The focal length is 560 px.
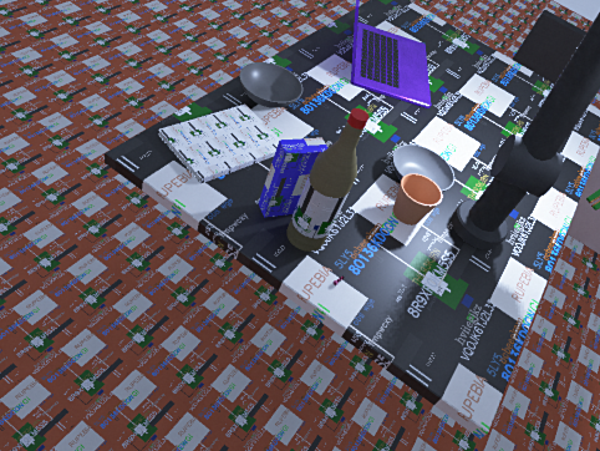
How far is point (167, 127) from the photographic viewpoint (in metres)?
1.157

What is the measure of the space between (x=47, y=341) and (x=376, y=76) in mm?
1230

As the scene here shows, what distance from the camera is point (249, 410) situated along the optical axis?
1.714 metres

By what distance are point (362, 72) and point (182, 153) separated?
62.7 cm

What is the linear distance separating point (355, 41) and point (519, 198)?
0.571m

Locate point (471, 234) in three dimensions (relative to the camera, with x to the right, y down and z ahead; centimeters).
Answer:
(36.0, 2.0, 118.3)

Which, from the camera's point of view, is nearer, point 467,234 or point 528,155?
point 528,155

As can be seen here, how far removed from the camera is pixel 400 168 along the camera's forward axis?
51.08 inches

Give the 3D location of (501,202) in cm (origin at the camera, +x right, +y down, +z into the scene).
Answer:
(40.5, -4.7, 113.4)

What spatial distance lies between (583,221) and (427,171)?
1.689m

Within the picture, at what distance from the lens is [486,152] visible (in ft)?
4.771

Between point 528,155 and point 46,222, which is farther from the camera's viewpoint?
point 46,222

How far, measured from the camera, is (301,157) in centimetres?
99.0

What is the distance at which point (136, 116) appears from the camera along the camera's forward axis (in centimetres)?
242.3

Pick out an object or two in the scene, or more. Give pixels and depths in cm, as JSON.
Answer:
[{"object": "cup", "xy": [418, 192], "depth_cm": 120.9}, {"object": "box", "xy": [289, 175], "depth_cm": 101.5}, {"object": "bottle", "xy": [328, 187], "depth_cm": 94.0}, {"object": "bowl", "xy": [270, 85], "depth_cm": 137.0}]

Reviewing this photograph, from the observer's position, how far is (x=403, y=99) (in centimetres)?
149.8

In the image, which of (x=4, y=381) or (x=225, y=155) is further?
(x=4, y=381)

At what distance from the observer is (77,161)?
2.166 m
